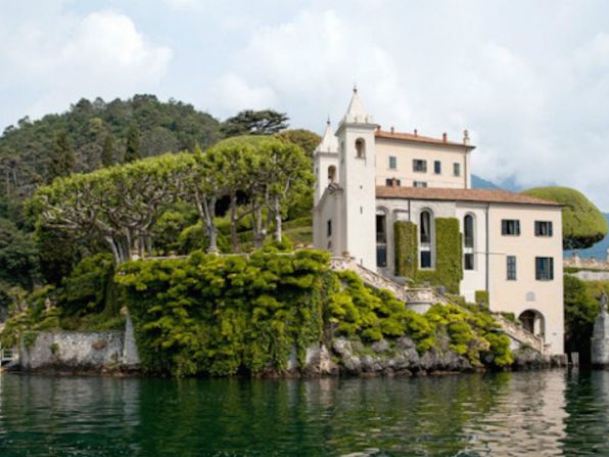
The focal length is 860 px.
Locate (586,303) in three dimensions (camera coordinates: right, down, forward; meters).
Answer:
(21.02, 5.57, 64.82)

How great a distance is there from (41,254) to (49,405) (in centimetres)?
4141

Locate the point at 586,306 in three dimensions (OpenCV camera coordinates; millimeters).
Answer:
(20996, 5796, 64752)

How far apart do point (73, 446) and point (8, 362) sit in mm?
41994

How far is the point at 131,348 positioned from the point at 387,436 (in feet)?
95.1

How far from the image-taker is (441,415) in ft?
105

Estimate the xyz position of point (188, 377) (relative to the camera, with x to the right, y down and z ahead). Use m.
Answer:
(-6.77, 8.71, 49.86)

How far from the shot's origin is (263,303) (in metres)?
48.8

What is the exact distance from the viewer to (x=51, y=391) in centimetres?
4266

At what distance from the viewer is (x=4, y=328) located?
242 feet

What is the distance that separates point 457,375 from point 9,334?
1479 inches

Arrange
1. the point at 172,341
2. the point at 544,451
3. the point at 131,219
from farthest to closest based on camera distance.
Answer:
the point at 131,219, the point at 172,341, the point at 544,451

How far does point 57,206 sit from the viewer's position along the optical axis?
197ft

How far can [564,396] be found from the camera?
128 ft

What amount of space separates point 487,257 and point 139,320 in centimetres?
2572

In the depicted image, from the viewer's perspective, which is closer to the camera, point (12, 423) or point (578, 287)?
point (12, 423)

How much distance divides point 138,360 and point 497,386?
21862mm

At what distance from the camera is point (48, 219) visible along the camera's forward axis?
202ft

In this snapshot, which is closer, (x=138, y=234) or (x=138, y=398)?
(x=138, y=398)

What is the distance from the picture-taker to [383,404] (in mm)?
35224

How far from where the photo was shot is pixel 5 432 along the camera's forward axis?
93.4 feet

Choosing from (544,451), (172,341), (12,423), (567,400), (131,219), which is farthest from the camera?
(131,219)

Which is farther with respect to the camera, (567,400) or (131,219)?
(131,219)
